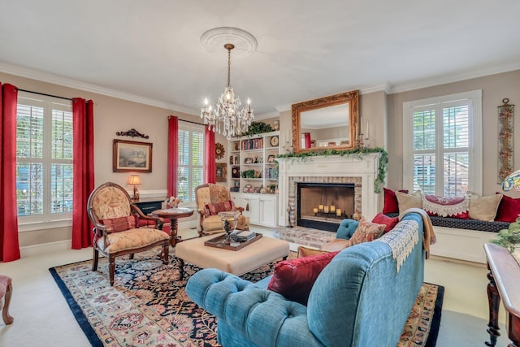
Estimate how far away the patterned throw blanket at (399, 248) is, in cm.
148.4
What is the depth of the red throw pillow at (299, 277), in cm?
129.3
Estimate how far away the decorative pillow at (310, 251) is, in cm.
177.8
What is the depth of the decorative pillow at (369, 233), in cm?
210.4
